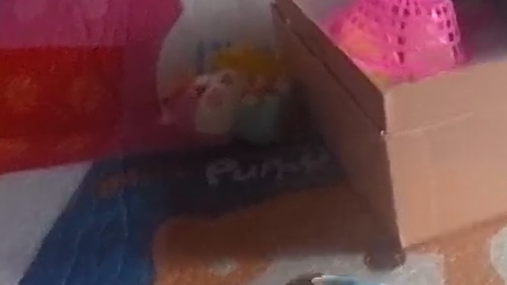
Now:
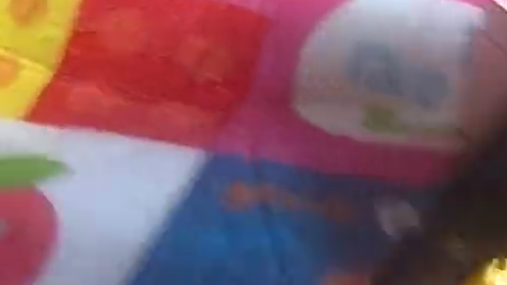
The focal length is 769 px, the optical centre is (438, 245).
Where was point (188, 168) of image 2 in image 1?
[78, 177]
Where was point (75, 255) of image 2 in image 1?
out of view
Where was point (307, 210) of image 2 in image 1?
[154, 183]
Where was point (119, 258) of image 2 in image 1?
[24, 252]
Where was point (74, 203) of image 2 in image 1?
out of view
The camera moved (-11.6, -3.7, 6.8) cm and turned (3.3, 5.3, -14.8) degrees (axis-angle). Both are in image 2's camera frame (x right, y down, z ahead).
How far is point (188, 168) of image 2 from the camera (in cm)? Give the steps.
In image 1: (78, 177)
Lens distortion: too large to triangulate
Depth ≈ 29.7 cm
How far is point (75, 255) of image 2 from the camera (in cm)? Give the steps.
In image 1: out of view, so can't triangulate
Depth ≈ 23.4 cm
